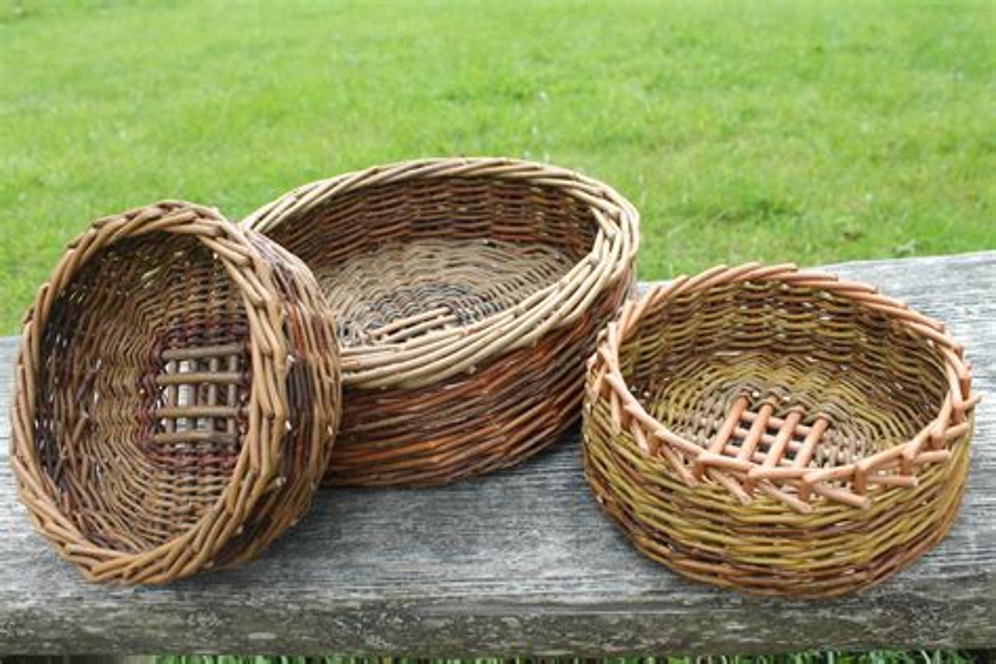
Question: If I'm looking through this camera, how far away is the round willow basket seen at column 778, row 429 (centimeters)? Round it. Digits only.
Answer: 112

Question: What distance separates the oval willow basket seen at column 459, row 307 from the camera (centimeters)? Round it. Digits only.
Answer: 125

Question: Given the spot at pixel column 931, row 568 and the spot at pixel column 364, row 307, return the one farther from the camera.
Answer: spot at pixel column 364, row 307

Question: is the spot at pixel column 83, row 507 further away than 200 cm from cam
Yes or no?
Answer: No.

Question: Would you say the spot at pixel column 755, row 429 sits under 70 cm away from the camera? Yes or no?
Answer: No.

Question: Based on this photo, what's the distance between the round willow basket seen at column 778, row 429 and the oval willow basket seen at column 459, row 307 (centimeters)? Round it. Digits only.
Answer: 26

